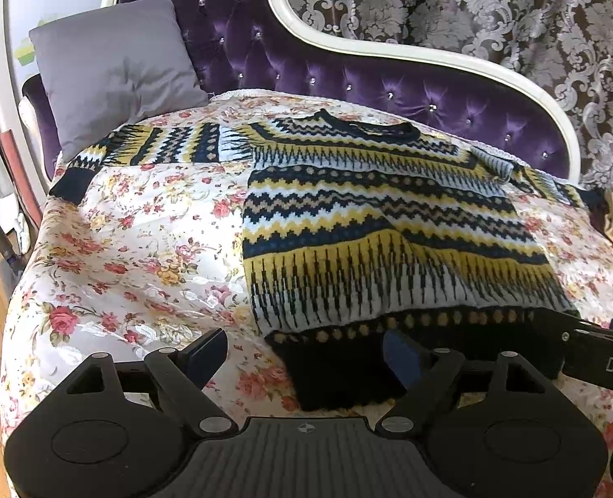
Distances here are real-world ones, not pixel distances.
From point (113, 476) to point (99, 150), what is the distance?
521mm

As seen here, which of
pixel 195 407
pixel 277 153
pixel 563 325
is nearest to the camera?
pixel 195 407

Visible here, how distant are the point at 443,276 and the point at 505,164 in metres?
0.301

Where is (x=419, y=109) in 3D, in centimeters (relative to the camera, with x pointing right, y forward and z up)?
(24.3, 59.1, 30.6)

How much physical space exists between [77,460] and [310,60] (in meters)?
0.782

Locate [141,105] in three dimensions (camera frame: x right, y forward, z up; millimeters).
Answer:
(-339, 525, 301)

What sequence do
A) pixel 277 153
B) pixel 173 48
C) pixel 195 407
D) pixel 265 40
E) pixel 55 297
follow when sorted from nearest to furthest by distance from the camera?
pixel 195 407, pixel 55 297, pixel 277 153, pixel 173 48, pixel 265 40

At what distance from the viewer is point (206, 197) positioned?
36.8 cm

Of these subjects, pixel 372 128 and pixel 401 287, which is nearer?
pixel 401 287

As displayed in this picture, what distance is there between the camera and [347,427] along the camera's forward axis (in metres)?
0.059

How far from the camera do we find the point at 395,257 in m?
0.281

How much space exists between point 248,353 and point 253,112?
0.489 metres

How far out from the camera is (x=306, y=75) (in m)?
0.661

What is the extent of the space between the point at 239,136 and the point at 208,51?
0.435 m

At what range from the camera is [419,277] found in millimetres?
265

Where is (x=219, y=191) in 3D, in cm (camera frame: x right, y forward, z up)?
(-10.9, 37.2, 7.3)

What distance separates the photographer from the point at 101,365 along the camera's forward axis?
0.252 feet

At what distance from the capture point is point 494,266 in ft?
0.962

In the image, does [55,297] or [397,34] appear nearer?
[55,297]

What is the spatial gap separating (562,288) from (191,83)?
30.07 inches

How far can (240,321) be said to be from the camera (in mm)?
285

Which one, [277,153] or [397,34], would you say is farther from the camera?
[397,34]

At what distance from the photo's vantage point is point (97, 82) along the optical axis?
42.6 cm
